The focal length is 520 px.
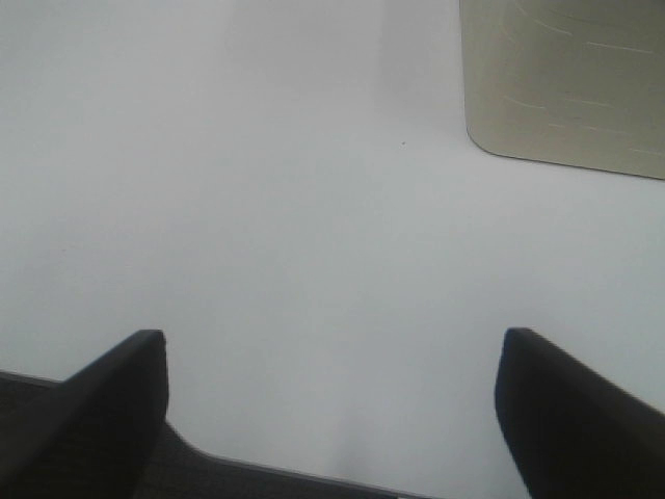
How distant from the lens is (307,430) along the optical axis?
29.0 centimetres

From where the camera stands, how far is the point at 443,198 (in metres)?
0.378

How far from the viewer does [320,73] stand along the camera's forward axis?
1.445 feet

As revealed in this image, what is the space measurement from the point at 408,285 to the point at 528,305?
8.0 centimetres

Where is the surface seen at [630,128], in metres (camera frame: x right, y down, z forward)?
(0.213, -0.074, 0.376)

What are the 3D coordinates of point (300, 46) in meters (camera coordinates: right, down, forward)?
(-0.028, -0.163, 0.458)

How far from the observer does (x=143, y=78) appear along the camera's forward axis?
41.8cm

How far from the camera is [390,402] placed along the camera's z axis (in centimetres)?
30.2

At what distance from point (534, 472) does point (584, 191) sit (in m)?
0.343

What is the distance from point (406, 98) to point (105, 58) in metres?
0.248

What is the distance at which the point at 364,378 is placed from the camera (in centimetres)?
29.9

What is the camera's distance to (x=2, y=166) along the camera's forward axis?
1.167 feet

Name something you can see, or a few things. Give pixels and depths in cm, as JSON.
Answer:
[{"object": "bare white table", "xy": [313, 208], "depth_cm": 36.1}]

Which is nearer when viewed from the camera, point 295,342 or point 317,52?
point 295,342

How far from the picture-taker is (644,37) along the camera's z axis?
317 mm

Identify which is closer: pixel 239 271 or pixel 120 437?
pixel 120 437

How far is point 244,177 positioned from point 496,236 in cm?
18.2

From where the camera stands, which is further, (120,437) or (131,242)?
(131,242)
